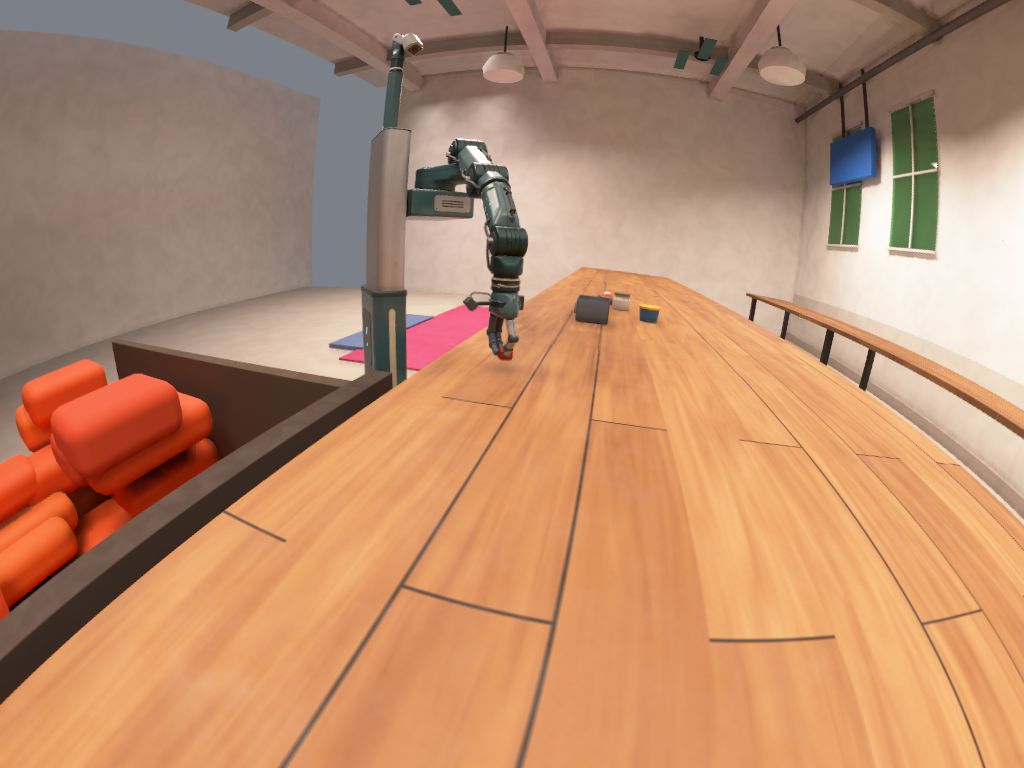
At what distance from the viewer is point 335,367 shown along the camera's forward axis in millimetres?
3189

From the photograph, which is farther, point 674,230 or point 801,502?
point 674,230

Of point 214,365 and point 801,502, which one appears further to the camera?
point 214,365

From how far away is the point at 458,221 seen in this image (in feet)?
23.612

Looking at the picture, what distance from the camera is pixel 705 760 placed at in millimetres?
156

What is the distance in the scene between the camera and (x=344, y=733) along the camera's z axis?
0.171 meters

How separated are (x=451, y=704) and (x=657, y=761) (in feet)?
0.457

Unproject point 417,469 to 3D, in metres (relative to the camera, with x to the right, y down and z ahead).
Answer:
(-0.116, 0.105, 0.481)

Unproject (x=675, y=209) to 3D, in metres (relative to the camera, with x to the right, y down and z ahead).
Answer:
(2.848, -3.039, 6.227)

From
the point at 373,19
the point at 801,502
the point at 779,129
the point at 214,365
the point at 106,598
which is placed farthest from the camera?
the point at 779,129

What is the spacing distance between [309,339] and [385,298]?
3462 millimetres

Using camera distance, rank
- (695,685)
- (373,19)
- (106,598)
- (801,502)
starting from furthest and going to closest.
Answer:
(373,19) > (801,502) > (106,598) > (695,685)

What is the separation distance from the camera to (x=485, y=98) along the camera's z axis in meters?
6.277

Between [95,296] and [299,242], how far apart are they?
4.950 metres

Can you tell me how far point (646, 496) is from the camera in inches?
17.77

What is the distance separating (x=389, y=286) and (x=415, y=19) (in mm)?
5973

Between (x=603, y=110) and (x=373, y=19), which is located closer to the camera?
(x=373, y=19)

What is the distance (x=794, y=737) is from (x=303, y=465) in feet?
1.868

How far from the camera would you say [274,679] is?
7.67 inches

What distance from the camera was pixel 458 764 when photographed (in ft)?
0.538

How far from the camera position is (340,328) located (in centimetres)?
453.1

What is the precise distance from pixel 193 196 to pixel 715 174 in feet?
29.655

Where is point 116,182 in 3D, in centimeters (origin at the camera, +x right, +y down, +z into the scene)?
(-576.4, -293.7, 333.9)
